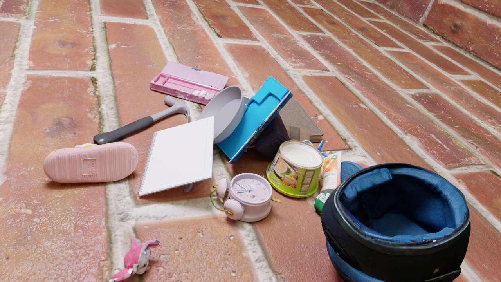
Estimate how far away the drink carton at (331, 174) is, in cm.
96.5
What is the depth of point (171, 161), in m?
0.891
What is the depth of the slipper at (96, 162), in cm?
82.8
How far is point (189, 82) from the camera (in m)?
1.224
